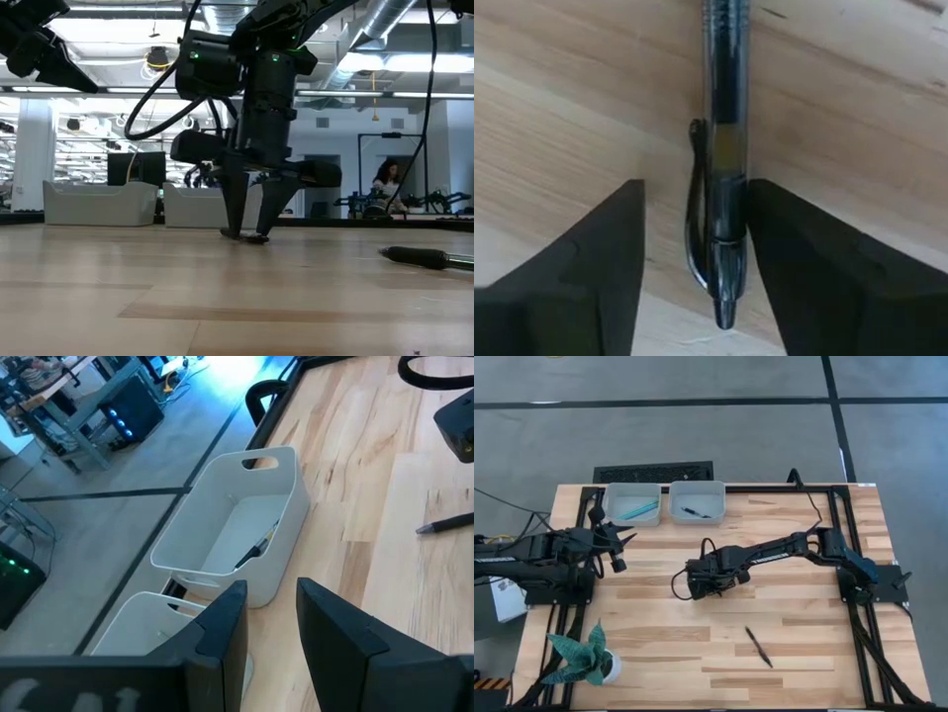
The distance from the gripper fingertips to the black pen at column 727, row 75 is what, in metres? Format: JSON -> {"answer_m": 0.042}
